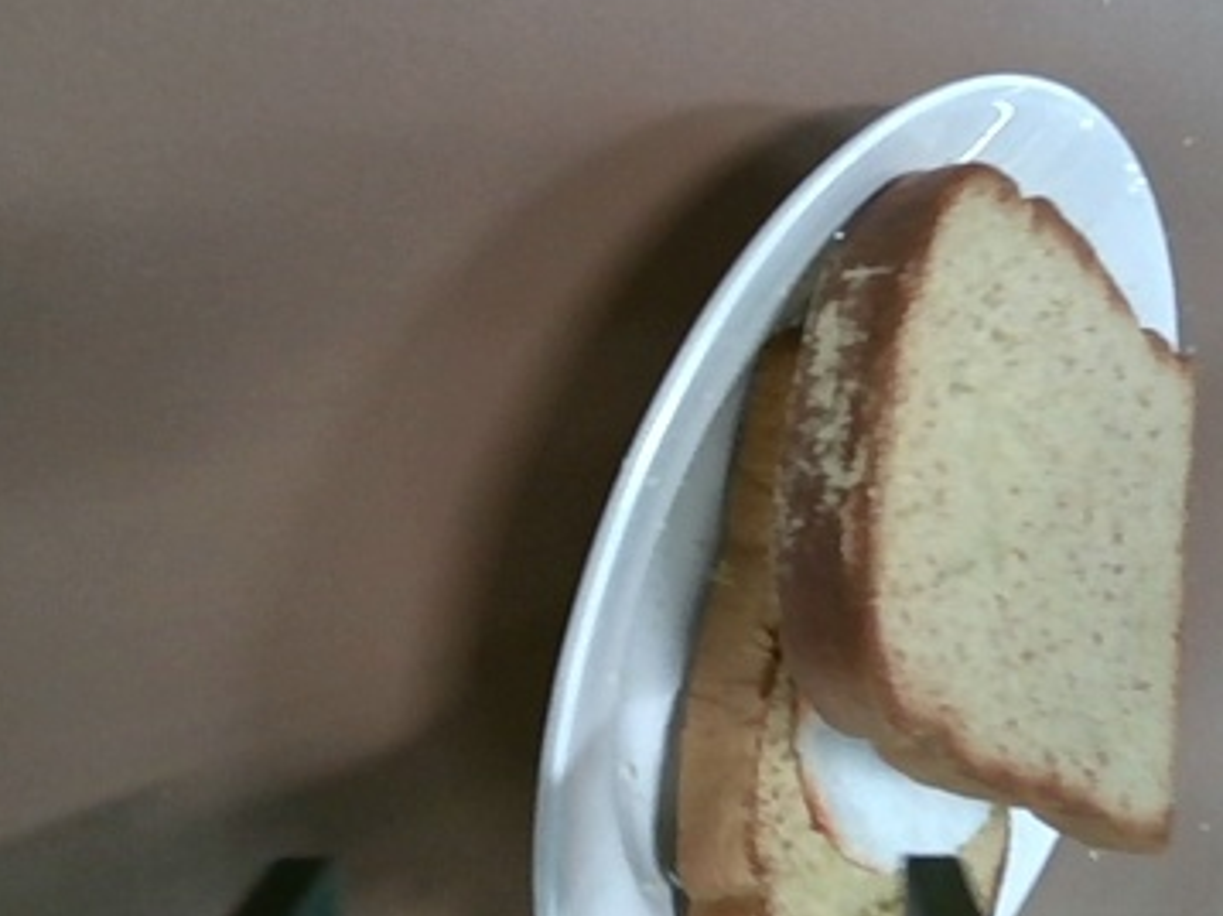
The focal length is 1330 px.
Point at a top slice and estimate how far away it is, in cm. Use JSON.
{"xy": [988, 428], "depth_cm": 22.3}
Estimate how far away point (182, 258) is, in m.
0.163
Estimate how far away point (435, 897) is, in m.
0.220
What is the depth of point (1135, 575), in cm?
27.1
